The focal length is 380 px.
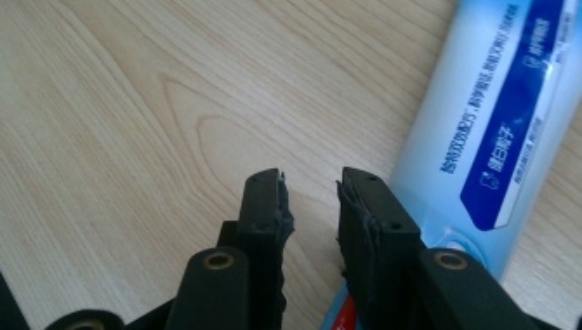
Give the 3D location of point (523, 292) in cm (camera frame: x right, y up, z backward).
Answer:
(7.4, -4.1, -12.1)

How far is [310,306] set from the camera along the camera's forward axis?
0.415 ft

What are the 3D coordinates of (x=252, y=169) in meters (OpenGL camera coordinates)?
(-0.015, -0.002, -0.148)

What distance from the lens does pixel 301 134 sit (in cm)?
15.2

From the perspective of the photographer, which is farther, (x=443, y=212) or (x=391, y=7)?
(x=391, y=7)

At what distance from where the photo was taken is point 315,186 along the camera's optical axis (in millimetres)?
142

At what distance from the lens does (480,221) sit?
9.3cm

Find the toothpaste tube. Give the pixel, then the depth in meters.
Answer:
(511,101), 0.121 meters

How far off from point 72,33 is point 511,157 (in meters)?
0.203

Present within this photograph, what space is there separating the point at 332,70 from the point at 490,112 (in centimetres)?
6.5

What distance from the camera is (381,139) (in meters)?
0.147

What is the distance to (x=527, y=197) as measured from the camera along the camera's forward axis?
11.1 cm

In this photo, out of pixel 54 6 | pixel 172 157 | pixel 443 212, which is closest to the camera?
pixel 443 212

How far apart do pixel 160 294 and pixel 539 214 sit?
135 mm

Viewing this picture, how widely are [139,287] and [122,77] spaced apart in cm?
9.7

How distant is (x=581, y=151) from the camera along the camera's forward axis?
13.6cm

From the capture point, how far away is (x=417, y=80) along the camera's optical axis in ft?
0.507

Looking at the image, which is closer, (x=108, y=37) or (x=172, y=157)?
(x=172, y=157)
